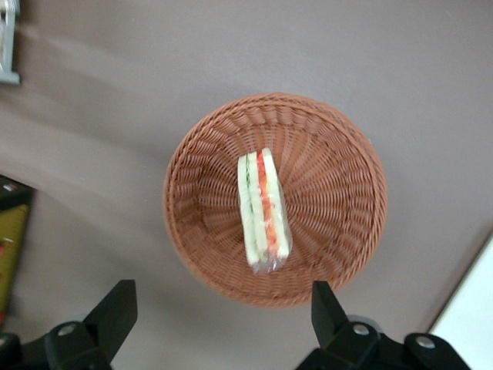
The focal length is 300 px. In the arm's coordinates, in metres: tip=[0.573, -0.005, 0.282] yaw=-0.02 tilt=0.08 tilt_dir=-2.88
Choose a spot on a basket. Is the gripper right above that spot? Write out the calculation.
Basket: at (327, 163)
Spot straight below the gripper: (250, 200)
Error right in the picture ≈ 0.105 m
Error up in the picture ≈ 0.037 m
Picture right, in the arm's axes = (cos(yaw), sin(yaw)) = (cos(-0.02), sin(-0.02)) = (1.000, -0.020)
Picture up, in the arm's axes = (-sin(yaw), cos(yaw)) = (0.020, 1.000)
Move = error right * picture right + error up * picture up = 0.105 * (1.000, -0.020) + 0.037 * (0.020, 1.000) = (0.106, 0.035) m
Target = tip + move = (0.573, -0.005) + (0.106, 0.035) = (0.679, 0.030) m
Distance to move = sqrt(0.106^2 + 0.035^2) = 0.112 m
Lined up (within 0.02 m)? 0.112 >= 0.02, so no
